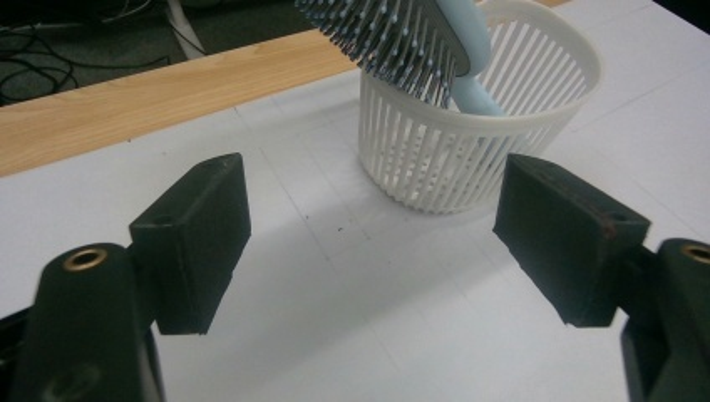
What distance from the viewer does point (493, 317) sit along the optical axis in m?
0.21

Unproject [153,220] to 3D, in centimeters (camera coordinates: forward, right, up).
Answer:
(7.2, -4.0, -0.4)

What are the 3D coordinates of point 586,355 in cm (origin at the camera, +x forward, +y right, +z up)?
(20.5, 13.3, -8.9)

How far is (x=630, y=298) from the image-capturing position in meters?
0.07

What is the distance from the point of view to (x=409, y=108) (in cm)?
17.5

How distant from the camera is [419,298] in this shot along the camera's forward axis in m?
0.21

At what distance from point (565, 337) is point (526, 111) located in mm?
154

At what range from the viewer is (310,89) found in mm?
308

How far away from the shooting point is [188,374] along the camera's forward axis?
0.589 feet

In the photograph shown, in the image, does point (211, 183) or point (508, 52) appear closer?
point (211, 183)

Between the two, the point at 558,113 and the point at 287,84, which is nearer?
the point at 558,113

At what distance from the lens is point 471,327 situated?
0.21 meters

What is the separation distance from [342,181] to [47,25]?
167.5cm

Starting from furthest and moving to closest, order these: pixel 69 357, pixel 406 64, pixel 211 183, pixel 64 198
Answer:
pixel 64 198 > pixel 406 64 > pixel 211 183 > pixel 69 357

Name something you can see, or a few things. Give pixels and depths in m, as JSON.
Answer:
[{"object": "brush", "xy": [402, 32], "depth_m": 0.131}, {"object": "basket", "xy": [481, 133], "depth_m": 0.175}]

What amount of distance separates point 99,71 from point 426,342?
146.8cm

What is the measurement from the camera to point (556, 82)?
0.779 ft

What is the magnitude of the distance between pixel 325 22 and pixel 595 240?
12.2cm
